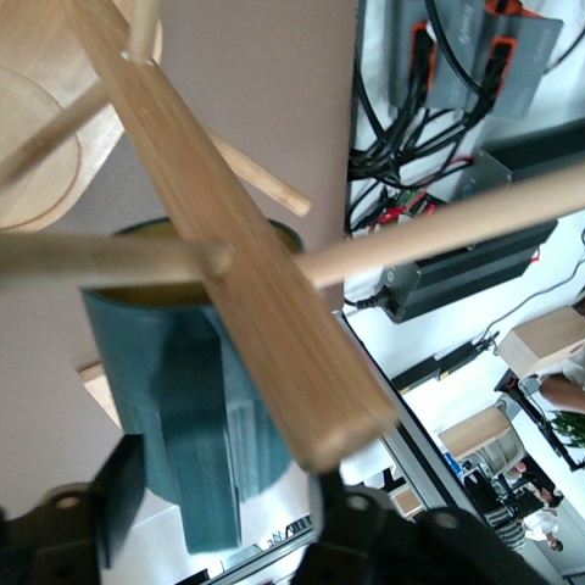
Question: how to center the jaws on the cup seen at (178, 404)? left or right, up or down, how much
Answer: 1.1 cm to the left, 3.5 cm up

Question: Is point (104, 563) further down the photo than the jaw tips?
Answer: yes

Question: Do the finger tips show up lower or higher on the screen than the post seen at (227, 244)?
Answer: lower

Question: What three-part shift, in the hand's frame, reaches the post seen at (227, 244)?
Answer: 0.3 cm to the right, 7.9 cm up, 3.7 cm back

